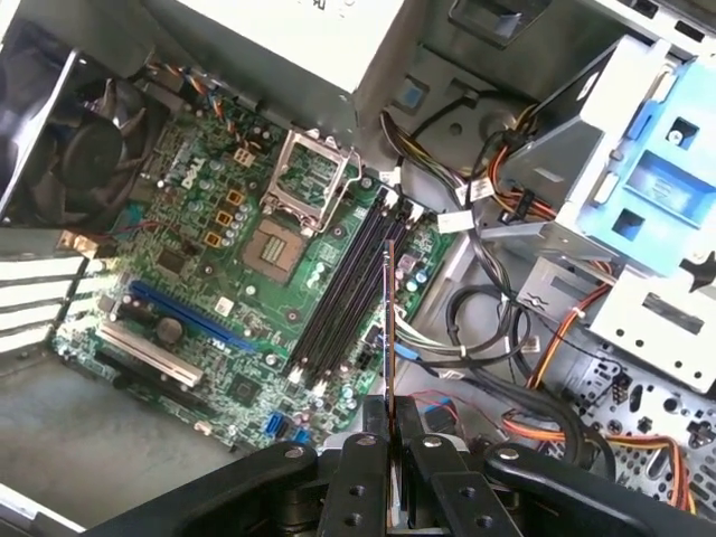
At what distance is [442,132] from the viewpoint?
13.56 inches

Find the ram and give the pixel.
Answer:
[391, 326]

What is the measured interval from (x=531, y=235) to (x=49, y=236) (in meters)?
0.304

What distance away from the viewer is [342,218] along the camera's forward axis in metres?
0.341

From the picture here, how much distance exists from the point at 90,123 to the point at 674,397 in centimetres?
36.9

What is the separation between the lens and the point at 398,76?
1.022 ft

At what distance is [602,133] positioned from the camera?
0.190 meters

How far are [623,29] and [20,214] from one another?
297 mm

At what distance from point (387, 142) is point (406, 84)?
47mm

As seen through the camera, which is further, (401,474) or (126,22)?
(126,22)

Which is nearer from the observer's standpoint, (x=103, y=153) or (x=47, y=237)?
(x=103, y=153)

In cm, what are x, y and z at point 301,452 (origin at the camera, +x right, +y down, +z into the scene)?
(-1.4, 4.4, 10.7)

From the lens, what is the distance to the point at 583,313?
0.294 m

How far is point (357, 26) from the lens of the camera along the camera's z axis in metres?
0.194

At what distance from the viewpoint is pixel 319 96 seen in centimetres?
23.1

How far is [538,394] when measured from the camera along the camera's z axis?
287 mm

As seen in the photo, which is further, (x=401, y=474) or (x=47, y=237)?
(x=47, y=237)

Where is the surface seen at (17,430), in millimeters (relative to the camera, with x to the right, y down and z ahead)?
(-211, 97, 270)
